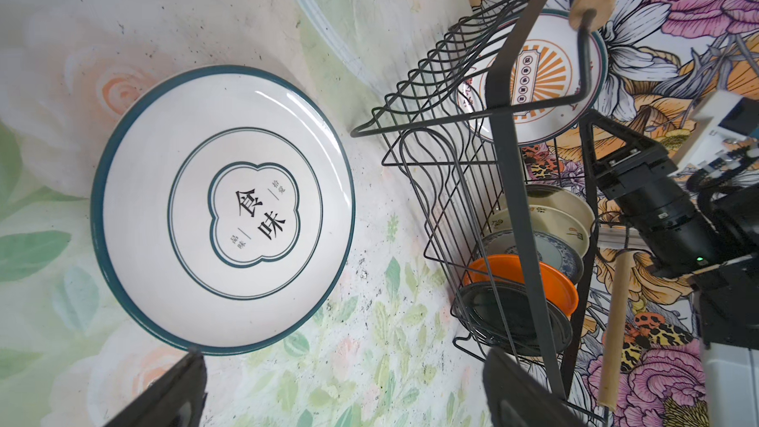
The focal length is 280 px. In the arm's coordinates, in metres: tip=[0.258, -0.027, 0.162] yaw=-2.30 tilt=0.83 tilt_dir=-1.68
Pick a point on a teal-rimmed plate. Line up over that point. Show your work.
Teal-rimmed plate: at (221, 208)
Going straight down, the gripper lands at: (217, 286)
Offset right in the image: about 0.003 m
Offset up in the image: about 0.049 m
Image right, in the arm's axes = (cos(yaw), sin(yaw)) = (cos(-2.30), sin(-2.30)) = (-0.666, -0.746)
Image up, in the arm's axes = (-sin(yaw), cos(yaw)) = (0.746, -0.666)
Move = offset right * image right + offset up * image up = 0.003 * (-0.666, -0.746) + 0.049 * (0.746, -0.666) = (0.035, -0.035) m
Goal = tip + move = (0.258, -0.027) + (0.035, -0.035) = (0.293, -0.062) m
Distance to move = sqrt(0.035^2 + (-0.035)^2) = 0.049 m
Lined up before moving (within 0.02 m)? 0.049 >= 0.02, so no
